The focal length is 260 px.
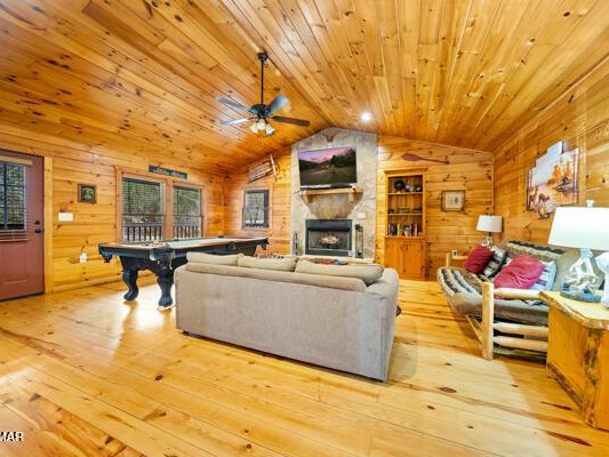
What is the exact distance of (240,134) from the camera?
550 cm

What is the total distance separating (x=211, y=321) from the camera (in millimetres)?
2481

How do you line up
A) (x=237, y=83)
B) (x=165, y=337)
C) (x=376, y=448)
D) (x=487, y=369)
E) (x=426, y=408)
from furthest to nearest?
1. (x=237, y=83)
2. (x=165, y=337)
3. (x=487, y=369)
4. (x=426, y=408)
5. (x=376, y=448)

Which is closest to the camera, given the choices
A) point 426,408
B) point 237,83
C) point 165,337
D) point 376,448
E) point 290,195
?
point 376,448

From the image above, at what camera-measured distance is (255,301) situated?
7.40ft

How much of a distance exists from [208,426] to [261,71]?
372 cm

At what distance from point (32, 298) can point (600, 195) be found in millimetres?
6640

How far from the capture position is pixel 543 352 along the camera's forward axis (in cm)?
209

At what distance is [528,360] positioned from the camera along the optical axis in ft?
6.95

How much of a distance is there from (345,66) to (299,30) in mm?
685

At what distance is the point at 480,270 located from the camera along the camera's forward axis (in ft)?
11.6

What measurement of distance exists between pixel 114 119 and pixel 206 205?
2.99 metres

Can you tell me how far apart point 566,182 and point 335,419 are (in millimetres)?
3079

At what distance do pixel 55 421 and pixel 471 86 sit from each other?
4361 mm

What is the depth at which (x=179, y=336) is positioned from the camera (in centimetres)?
264

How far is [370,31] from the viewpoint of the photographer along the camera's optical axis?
7.61 feet

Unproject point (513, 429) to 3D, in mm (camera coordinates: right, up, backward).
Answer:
(1166, -1115, -1427)

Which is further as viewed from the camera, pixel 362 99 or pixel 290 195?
pixel 290 195

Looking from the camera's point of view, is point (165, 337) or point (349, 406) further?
point (165, 337)

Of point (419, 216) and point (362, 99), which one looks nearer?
point (362, 99)

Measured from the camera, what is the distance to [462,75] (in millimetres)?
2651

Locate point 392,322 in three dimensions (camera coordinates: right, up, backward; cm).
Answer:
(72, -76, -212)

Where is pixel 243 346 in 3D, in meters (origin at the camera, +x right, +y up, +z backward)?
(-0.54, -1.06, -2.40)
